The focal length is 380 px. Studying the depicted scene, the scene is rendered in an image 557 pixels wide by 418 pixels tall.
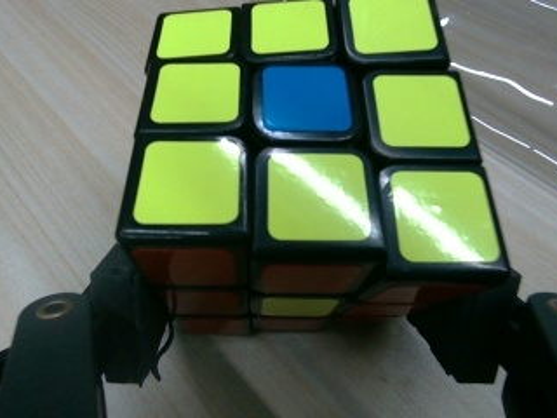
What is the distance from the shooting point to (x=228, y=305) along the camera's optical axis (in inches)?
2.98

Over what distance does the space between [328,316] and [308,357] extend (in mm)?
27

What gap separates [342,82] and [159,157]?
34 millimetres

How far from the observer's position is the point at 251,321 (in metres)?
0.086

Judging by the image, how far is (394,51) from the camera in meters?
0.069

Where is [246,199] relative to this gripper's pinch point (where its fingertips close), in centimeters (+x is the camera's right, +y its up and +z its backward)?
(-0.6, 0.8, 5.5)

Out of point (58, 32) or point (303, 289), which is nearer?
point (303, 289)

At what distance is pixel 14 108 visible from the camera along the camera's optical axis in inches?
5.39

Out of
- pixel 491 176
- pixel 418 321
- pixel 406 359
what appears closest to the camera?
pixel 418 321

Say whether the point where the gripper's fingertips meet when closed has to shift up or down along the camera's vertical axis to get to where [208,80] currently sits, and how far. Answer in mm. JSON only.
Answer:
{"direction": "up", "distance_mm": 29}

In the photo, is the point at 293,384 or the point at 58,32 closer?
the point at 293,384

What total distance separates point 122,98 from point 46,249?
6.4 centimetres

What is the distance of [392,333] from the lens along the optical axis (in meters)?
0.105

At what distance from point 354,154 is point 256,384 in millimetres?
67

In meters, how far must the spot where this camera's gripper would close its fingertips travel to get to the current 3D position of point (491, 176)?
0.075

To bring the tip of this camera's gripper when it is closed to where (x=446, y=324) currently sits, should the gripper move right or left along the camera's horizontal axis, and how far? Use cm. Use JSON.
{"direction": "right", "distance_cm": 2.9}

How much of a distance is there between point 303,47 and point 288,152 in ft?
0.074

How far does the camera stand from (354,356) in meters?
0.102

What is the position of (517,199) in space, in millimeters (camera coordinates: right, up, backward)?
(78, 3, -128)

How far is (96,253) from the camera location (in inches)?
4.40

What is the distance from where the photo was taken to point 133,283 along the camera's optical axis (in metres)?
0.065

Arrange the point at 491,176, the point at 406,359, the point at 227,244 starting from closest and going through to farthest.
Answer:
the point at 227,244 → the point at 406,359 → the point at 491,176

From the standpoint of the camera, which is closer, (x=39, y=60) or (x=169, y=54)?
(x=169, y=54)

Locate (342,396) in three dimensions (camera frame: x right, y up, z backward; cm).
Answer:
(1.6, -4.7, -9.7)

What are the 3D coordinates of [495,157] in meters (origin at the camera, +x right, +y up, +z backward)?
(0.075, 0.018, -0.136)

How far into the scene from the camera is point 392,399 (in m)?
0.097
